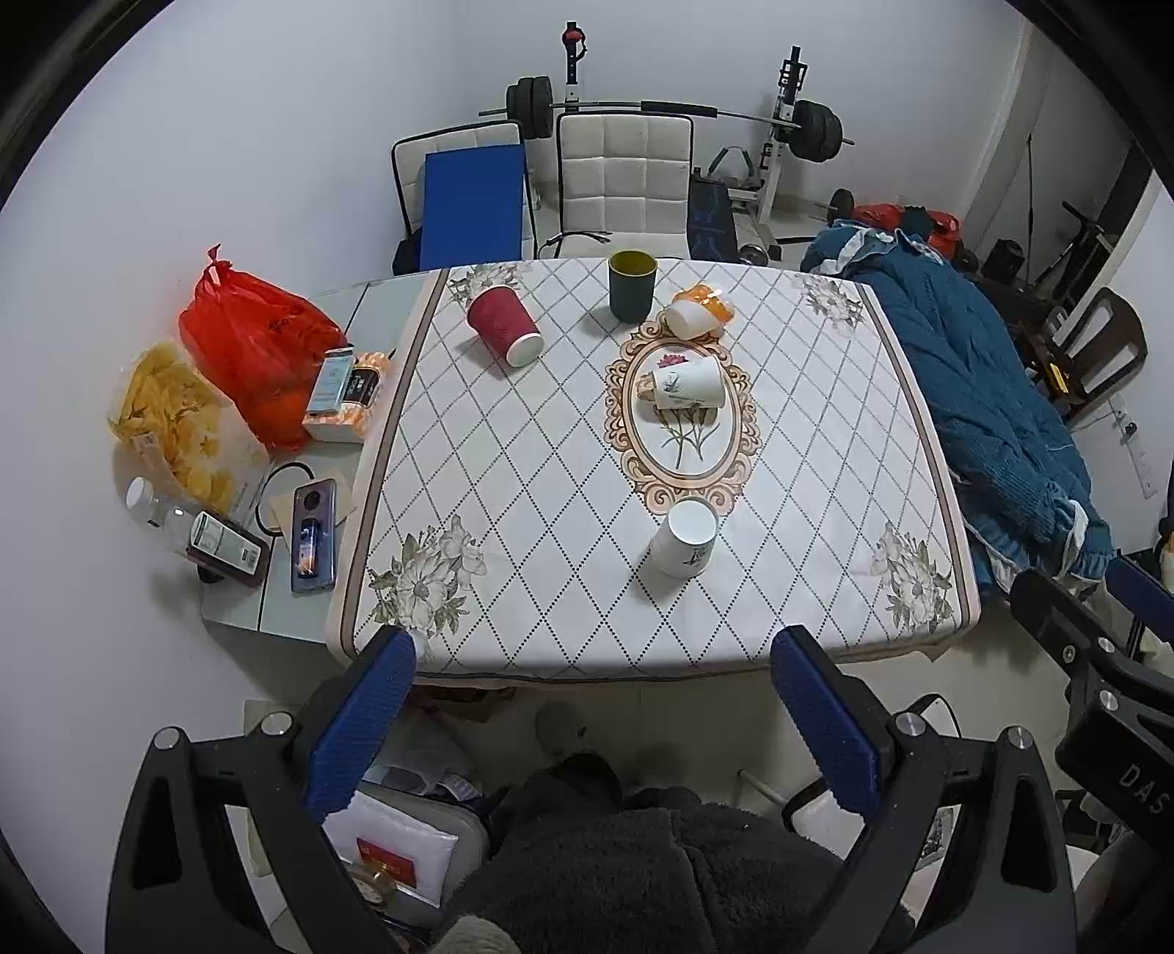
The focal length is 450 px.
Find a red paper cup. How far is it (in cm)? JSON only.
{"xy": [505, 325], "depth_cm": 61.2}
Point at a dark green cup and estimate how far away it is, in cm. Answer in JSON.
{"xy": [632, 285], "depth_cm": 61.6}
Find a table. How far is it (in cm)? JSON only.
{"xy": [808, 441], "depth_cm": 59.9}
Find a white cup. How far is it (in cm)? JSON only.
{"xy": [684, 538], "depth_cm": 44.6}
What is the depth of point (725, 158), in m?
1.88
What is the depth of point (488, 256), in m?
1.12
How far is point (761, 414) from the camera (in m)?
0.62
